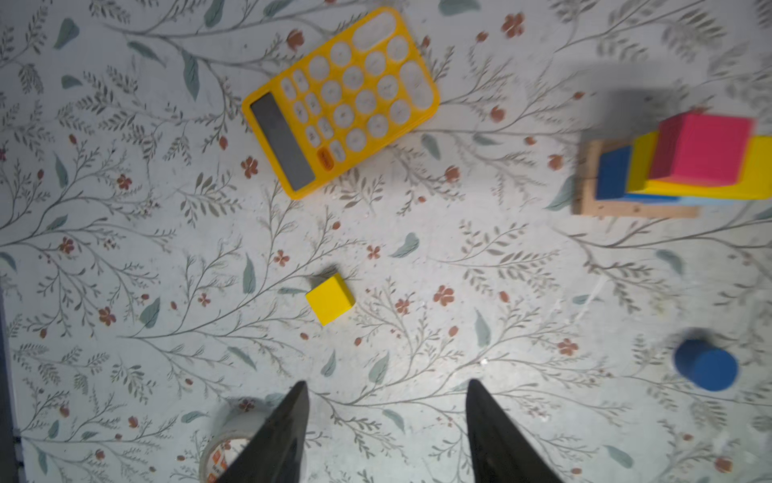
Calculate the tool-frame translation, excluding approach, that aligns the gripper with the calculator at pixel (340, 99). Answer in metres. Left 0.033 m / up 0.085 m.
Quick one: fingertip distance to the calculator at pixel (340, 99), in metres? Approx. 0.196 m.
